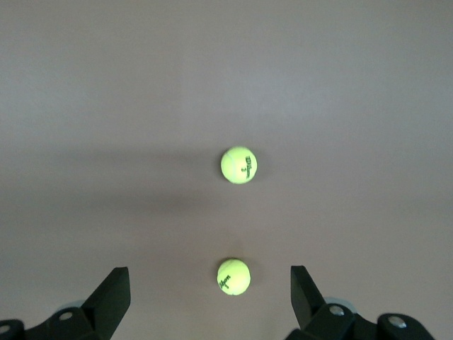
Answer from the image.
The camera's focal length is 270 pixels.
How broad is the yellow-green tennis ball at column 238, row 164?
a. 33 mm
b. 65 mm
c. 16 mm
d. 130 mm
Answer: b.
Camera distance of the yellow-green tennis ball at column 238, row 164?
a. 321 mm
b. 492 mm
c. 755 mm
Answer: b.
